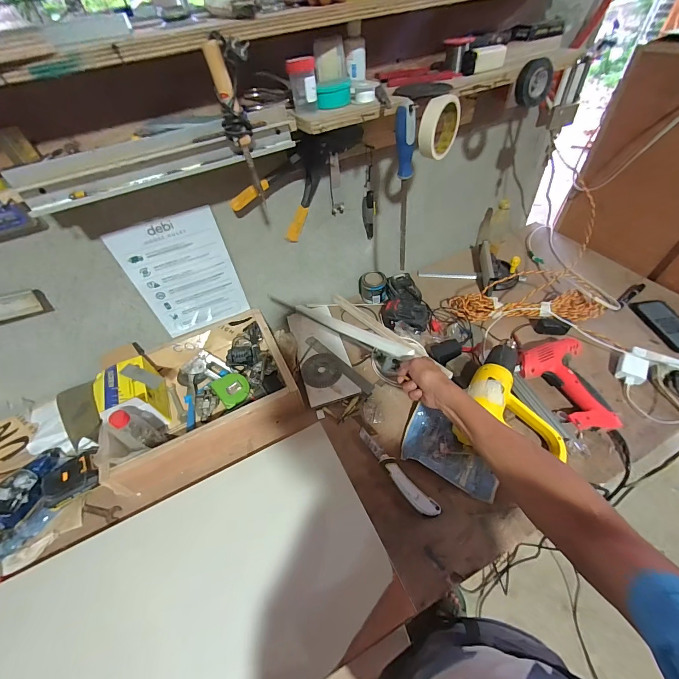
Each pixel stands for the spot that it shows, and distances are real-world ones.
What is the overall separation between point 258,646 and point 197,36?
0.85m

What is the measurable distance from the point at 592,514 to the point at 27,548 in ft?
3.07

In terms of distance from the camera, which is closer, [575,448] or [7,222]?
[7,222]

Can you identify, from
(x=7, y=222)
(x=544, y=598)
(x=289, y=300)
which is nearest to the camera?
(x=7, y=222)

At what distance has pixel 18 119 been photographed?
0.45 meters

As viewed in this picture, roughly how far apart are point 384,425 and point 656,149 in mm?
956

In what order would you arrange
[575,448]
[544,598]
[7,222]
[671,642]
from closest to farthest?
[671,642], [7,222], [575,448], [544,598]

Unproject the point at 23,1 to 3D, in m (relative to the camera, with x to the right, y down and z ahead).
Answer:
(-0.425, -0.456, 0.425)

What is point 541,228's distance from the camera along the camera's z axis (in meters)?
1.11

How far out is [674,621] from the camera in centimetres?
21.4

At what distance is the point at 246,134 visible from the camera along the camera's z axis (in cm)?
46.9

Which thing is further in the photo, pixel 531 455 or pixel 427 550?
pixel 427 550

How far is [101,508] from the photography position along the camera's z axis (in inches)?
25.76

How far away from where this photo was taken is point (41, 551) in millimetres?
610

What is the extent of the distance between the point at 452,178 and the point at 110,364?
1007mm

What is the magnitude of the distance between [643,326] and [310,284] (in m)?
0.85

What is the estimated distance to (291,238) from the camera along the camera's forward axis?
77.4cm

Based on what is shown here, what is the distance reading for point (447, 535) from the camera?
556 millimetres

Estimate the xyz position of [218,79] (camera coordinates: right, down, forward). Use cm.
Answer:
(-16.1, -34.4, 41.8)

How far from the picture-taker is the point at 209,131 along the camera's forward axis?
1.539 feet

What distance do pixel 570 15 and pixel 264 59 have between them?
0.75 metres

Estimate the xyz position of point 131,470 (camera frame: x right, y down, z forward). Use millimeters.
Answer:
(-409, 258, 621)

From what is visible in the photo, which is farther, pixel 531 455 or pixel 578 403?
pixel 578 403
